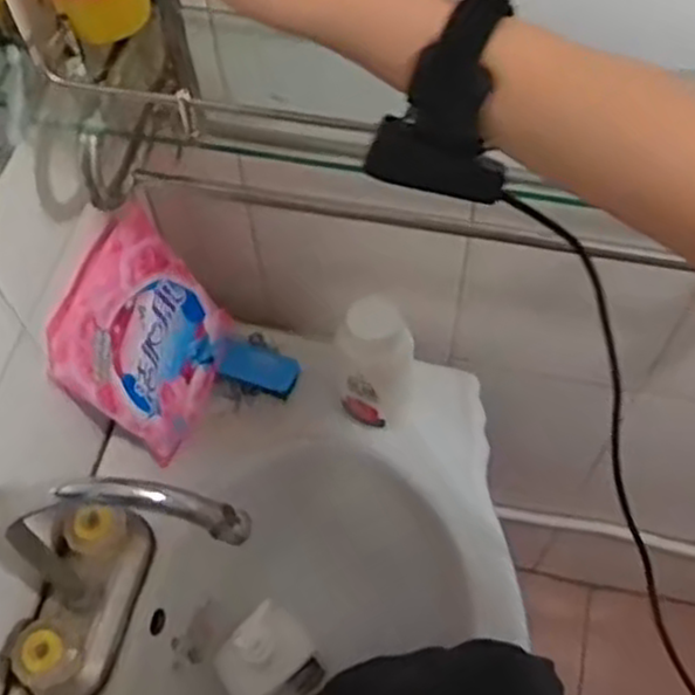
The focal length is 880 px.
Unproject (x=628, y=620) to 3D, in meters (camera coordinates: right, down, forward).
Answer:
(0.510, 0.495, 1.608)

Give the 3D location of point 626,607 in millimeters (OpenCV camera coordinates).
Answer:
(504, 470, 1602)

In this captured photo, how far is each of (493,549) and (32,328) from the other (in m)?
0.44

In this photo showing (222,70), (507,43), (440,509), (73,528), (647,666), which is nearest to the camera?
(507,43)

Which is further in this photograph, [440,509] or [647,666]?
[647,666]

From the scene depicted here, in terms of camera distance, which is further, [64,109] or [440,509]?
[440,509]

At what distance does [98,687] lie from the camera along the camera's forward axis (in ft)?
2.43

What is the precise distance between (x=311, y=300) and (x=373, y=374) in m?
0.17

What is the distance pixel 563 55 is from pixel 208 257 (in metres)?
0.56

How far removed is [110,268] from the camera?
726 millimetres

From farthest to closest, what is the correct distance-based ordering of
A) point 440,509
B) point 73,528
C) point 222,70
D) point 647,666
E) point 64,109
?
point 647,666
point 440,509
point 73,528
point 222,70
point 64,109

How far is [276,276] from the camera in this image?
89.2 cm

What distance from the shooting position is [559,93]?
0.36m

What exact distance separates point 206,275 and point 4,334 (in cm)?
29.2

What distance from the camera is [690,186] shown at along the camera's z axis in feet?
1.14

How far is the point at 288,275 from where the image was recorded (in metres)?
0.89

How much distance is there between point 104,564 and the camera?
2.450 ft

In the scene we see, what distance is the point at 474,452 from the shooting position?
84.7 cm

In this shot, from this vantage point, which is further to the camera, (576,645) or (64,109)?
(576,645)

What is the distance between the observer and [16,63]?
0.54m

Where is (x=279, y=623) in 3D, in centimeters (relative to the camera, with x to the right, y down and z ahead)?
(-6.2, 25.0, 80.4)

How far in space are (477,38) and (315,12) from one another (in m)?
0.08

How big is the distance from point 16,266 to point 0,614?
0.29 meters
